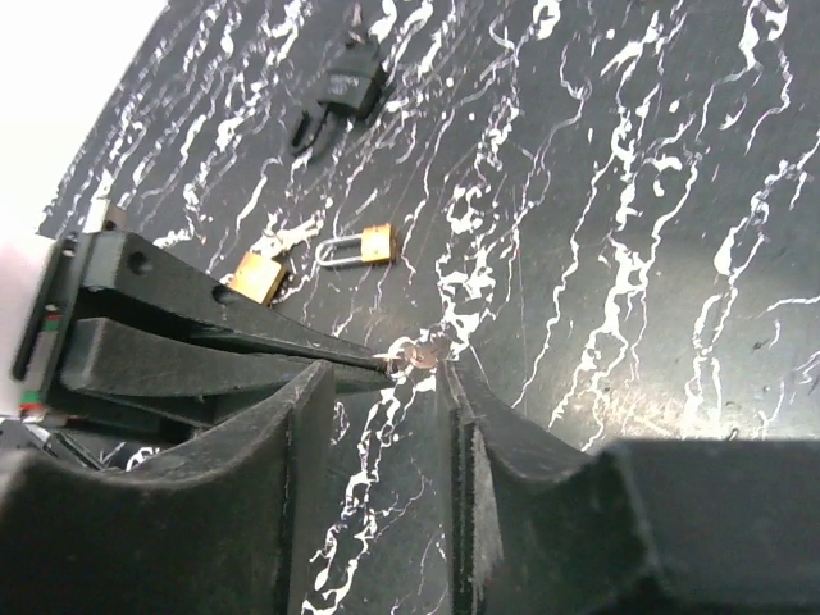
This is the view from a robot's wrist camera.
[request] Estimate how far the padlock seen at (377, 240) sits to the left or right of the gripper tips. Give it in inches. Leave out the unit. Count right as positive.
[reply] -0.6
[request] how much further forward from the fingertips to the padlock seen at (377, 240)
Give it in inches. Leave out the unit.
[reply] 8.8
